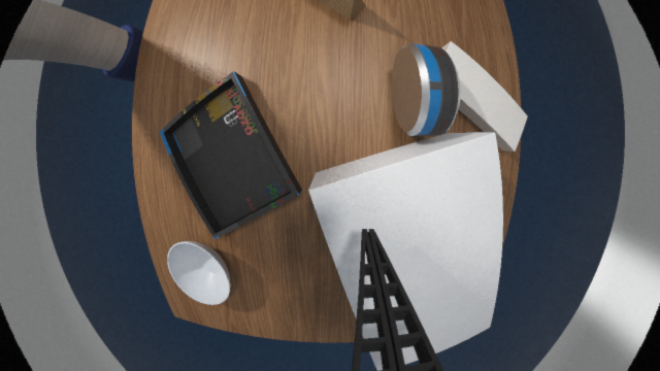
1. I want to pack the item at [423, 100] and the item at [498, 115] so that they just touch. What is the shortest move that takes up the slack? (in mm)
6 millimeters
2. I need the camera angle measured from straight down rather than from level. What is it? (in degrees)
12 degrees
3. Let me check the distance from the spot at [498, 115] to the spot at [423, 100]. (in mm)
139 millimeters
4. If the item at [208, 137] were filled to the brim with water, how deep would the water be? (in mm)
18 millimeters
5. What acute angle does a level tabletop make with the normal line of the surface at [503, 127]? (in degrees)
90 degrees
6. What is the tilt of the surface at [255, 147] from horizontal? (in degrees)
0 degrees
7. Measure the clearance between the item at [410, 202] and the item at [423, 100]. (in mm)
5 millimeters
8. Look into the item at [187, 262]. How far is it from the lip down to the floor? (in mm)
38 millimeters
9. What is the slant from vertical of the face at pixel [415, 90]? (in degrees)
0 degrees
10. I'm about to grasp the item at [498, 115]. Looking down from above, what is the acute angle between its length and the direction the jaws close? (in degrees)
29 degrees
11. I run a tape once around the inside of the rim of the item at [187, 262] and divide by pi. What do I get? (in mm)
90 millimeters
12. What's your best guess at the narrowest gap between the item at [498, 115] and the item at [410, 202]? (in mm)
33 millimeters
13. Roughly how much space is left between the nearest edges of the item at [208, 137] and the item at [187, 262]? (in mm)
13 millimeters
